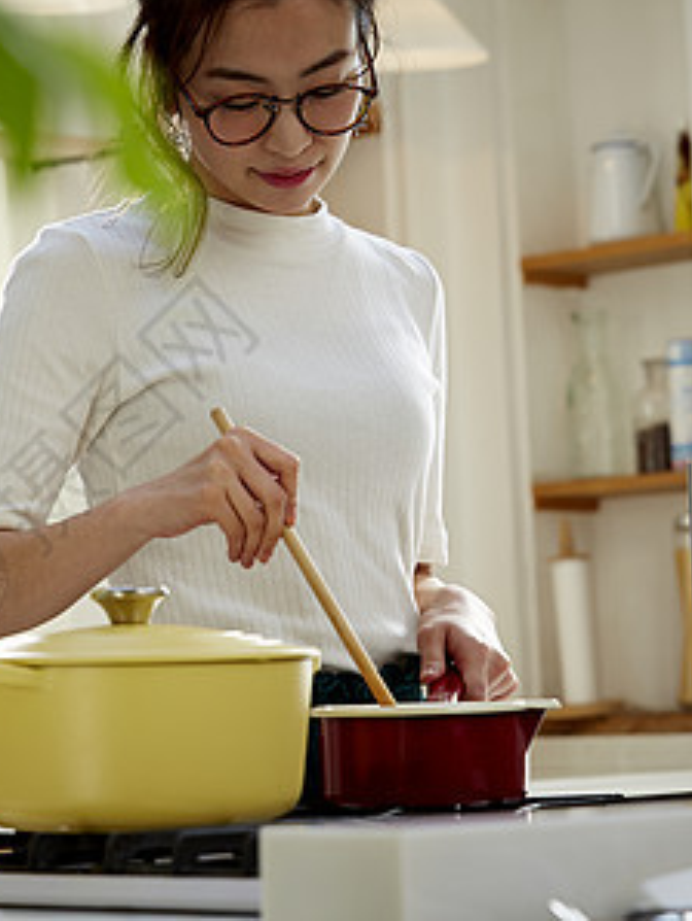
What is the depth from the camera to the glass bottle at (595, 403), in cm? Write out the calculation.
Edges: (580, 309), (599, 475)
Actual span parallel to the image plane: about 29.5 cm
Span in the image = sqrt((599 - 580)^2 + (475 - 309)^2) = 167 px
Focal length: about 2200 px
Distance = focal length * actual span / span in the image = 2200 * 29.5 / 167 = 388.6 cm
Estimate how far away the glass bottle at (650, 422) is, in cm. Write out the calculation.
Edges: (650, 357), (653, 474)
Actual span parallel to the image plane: about 20.1 cm
Span in the image = sqrt((653 - 650)^2 + (474 - 357)^2) = 117 px
Distance = focal length * actual span / span in the image = 2200 * 20.1 / 117 = 377.9 cm
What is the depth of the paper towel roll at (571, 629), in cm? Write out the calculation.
Edges: (568, 556), (579, 705)
Actual span parallel to the image plane: about 25.9 cm
Span in the image = sqrt((579 - 568)^2 + (705 - 556)^2) = 149 px
Distance = focal length * actual span / span in the image = 2200 * 25.9 / 149 = 382.4 cm
